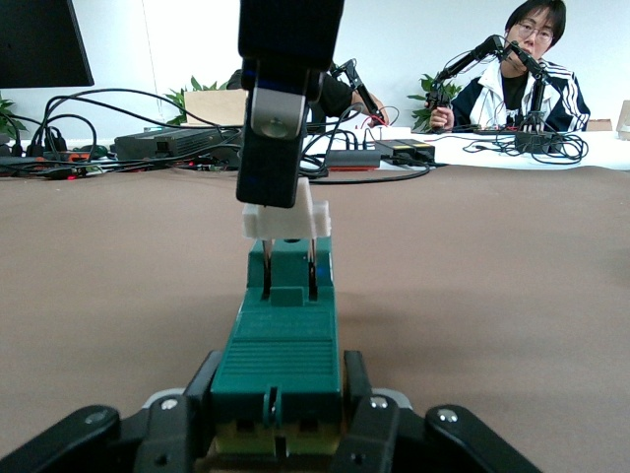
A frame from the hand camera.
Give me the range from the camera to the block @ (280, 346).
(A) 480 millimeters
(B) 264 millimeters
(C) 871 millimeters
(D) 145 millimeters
(D) 145 millimeters
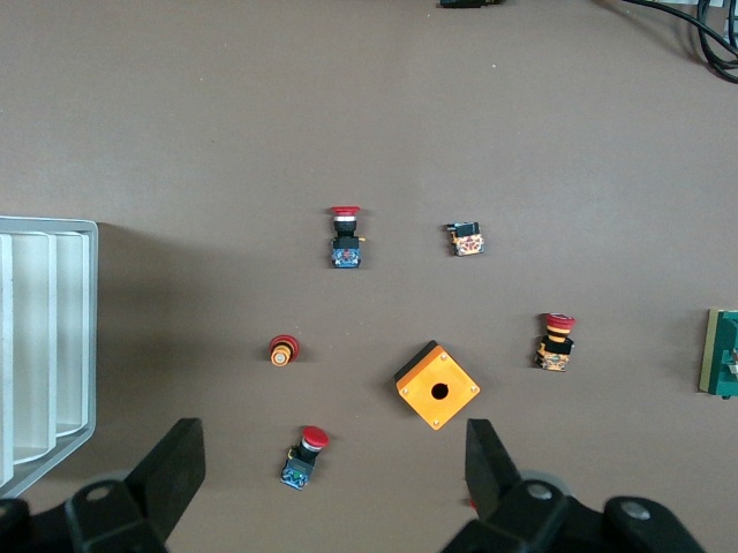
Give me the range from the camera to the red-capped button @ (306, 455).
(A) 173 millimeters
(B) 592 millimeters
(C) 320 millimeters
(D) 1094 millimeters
(B) 592 millimeters
